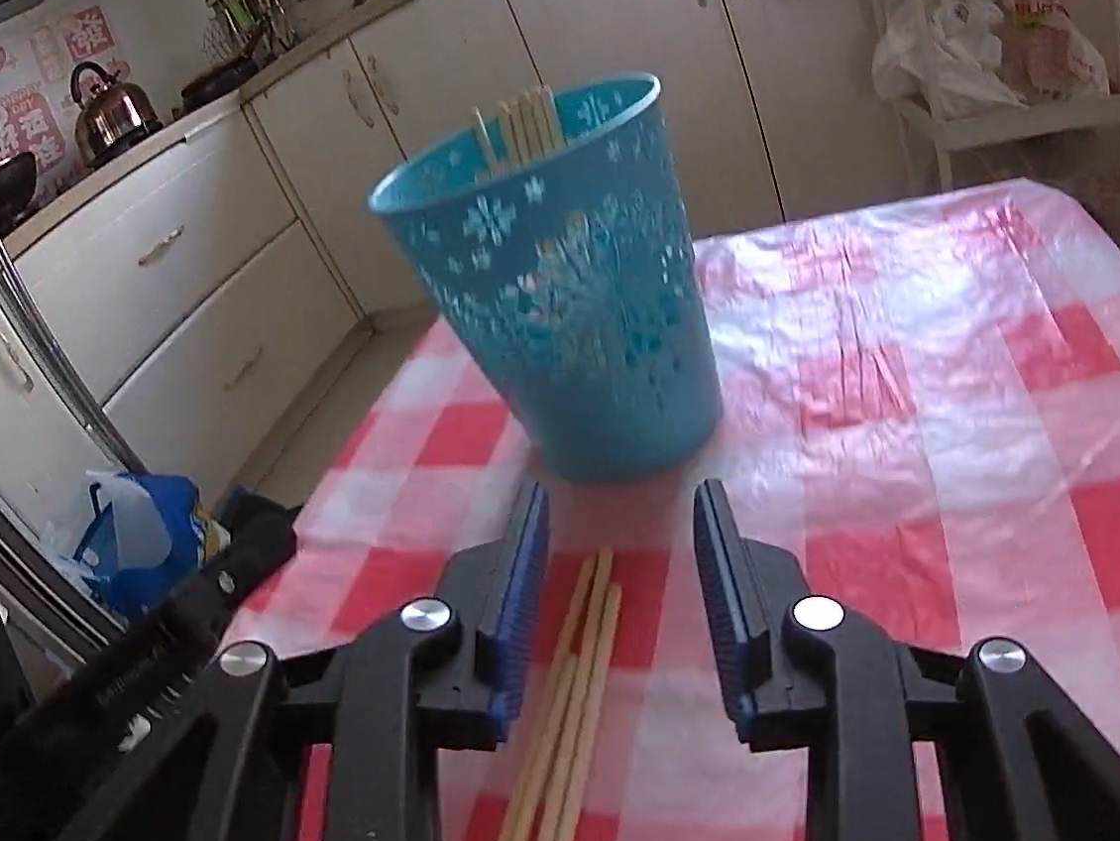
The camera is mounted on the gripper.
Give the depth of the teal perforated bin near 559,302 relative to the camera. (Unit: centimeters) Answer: ~21 cm
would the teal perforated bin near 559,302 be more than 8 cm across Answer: yes
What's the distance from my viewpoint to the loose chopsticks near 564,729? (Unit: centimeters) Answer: ~19 cm
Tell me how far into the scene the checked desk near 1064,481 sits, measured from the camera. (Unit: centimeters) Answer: ~19 cm
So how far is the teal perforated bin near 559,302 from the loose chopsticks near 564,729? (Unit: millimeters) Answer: ~153 mm
